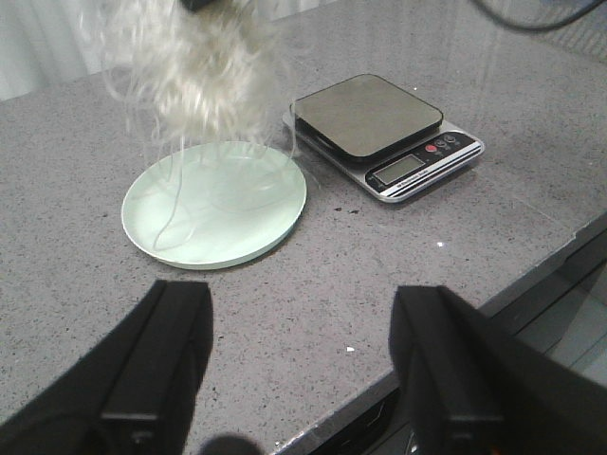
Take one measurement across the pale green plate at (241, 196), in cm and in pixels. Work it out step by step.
Physical size ≈ 17.9 cm
Opposite edges: (122, 205), (303, 205)
Size in pixels = 303 - 122 = 181 px
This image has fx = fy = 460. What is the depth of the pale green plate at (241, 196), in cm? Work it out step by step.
Depth = focal length * physical size / size in pixels = 460 * 17.9 / 181 = 45.5 cm
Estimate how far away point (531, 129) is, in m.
0.56
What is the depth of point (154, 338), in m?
0.09
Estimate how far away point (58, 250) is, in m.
0.45
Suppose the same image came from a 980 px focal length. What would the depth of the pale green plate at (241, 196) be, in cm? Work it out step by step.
Depth = focal length * physical size / size in pixels = 980 * 17.9 / 181 = 96.9 cm
